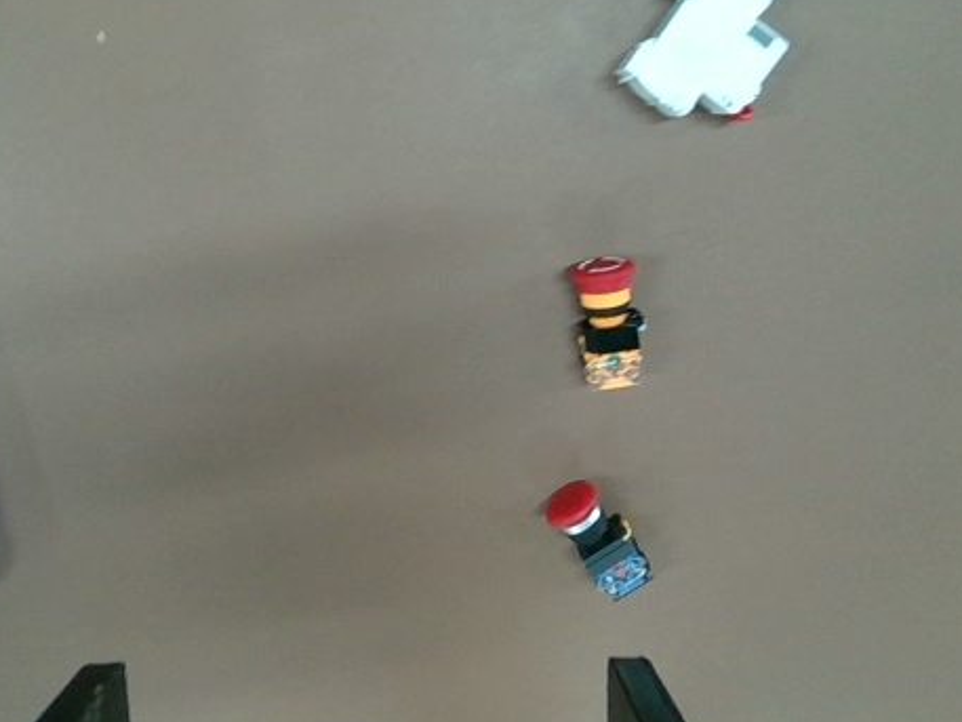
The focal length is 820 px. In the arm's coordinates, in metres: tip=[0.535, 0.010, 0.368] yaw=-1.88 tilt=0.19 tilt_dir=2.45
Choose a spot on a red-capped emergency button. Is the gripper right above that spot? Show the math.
Red-capped emergency button: pixel (607, 274)
Where the gripper would land: (439, 305)
Offset right in the image ≈ 0.100 m
Offset up in the image ≈ 0.025 m
Image right, in the arm's axes = (cos(yaw), sin(yaw)) = (cos(-1.88), sin(-1.88)) = (-0.304, -0.953)
Image up, in the arm's axes = (-sin(yaw), cos(yaw)) = (0.953, -0.304)
Move = offset right · image right + offset up · image up = 0.100 · (-0.304, -0.953) + 0.025 · (0.953, -0.304) = (-0.007, -0.103) m
Target = tip + move = (0.535, 0.010) + (-0.007, -0.103) = (0.528, -0.093) m
Length of the move = √((-0.007)² + (-0.103)²) = 0.103 m
Lined up (within 0.02 m)? 0.103 ≥ 0.02, so no
